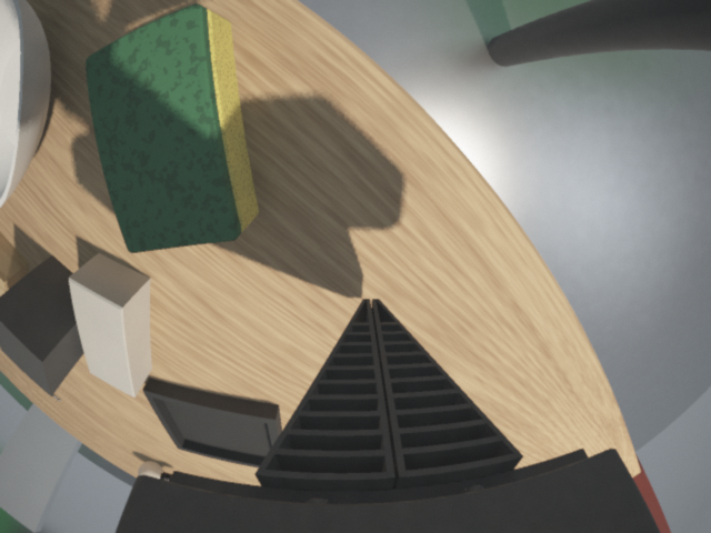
Q1. What is the projected distance from the fingertips to the bulb near (153, 471) along the approach direction in cm? No need to be exact.
A1. 2

Q2. In its own camera frame, must the tool tip rise or drop to point straight at the bulb near (153, 471)?
A2. down

Q3. In the gripper's own coordinates, how far up or down is the tray near (213, 428) from its approach axis in cm? No need to be exact.
A3. 13 down

